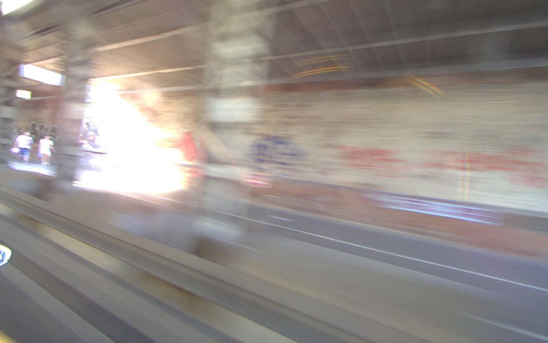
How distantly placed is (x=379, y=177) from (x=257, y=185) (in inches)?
164

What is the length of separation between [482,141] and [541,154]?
44.0 inches

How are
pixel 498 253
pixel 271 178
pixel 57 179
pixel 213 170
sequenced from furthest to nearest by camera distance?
pixel 271 178, pixel 498 253, pixel 57 179, pixel 213 170

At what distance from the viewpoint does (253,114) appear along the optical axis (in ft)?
34.4

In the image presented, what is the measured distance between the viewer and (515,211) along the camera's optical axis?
6418mm

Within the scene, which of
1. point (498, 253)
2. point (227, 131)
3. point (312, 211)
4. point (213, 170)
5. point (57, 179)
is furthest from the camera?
point (312, 211)

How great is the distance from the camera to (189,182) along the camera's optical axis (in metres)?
3.07

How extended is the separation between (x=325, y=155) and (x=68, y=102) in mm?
6629

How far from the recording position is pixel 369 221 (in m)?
8.04

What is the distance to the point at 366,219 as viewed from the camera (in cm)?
809

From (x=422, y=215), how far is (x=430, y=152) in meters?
1.61

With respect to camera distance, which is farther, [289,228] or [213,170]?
[289,228]

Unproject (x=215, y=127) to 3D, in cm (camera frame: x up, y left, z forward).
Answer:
(52, 63, 294)

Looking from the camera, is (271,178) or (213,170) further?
(271,178)

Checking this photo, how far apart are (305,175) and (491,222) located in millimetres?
4988

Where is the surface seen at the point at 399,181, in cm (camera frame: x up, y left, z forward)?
(-7, -343, 779)

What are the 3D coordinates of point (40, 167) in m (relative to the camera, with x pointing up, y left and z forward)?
(0.57, 12.29, 14.74)

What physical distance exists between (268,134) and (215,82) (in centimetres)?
720

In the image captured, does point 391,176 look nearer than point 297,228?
No

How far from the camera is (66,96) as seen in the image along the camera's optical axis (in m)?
4.66

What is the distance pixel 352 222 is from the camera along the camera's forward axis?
8.30m

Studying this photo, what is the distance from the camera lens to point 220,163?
3237 mm

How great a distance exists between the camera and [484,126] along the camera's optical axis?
6867mm
